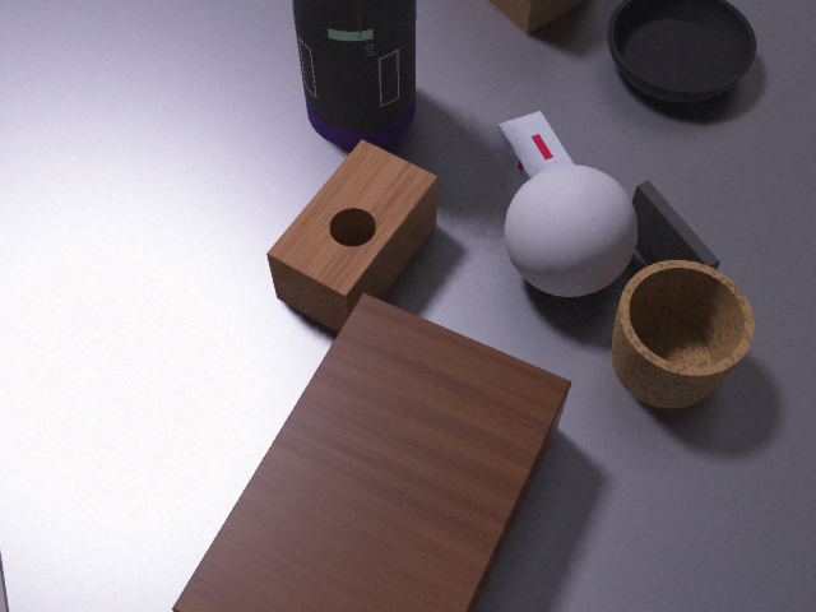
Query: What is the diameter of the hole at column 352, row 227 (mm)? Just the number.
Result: 24
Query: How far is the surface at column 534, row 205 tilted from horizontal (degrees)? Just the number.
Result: 39
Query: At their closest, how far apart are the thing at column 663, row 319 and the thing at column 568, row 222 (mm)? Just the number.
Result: 10
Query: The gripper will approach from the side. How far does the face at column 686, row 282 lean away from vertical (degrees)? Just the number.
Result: 3
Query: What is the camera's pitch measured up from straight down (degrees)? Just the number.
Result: 30
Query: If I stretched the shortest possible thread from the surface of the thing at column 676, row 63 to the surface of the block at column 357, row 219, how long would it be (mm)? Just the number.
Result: 148
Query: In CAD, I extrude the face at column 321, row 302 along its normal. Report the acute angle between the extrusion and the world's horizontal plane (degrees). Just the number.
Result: 0
